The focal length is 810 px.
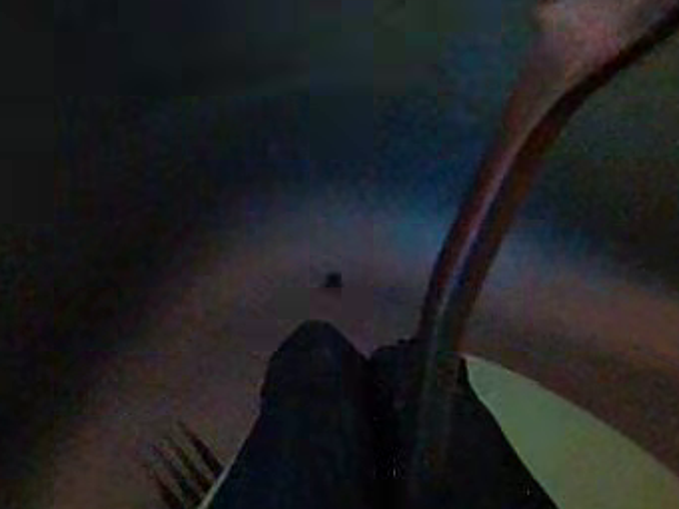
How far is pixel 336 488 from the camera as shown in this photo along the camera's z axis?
2.55 inches

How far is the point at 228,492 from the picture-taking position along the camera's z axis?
0.221 ft

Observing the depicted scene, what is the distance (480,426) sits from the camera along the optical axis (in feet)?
0.24

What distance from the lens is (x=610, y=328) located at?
1.070ft

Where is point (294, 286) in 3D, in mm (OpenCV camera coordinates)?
(-19, 13, 329)

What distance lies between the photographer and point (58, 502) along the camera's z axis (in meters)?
0.25

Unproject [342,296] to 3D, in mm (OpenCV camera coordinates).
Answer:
(0, 17, 329)

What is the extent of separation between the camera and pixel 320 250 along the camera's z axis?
13.10 inches

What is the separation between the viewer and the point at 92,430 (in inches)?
10.67

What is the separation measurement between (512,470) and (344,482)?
0.051 ft

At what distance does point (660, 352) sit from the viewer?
0.32 meters
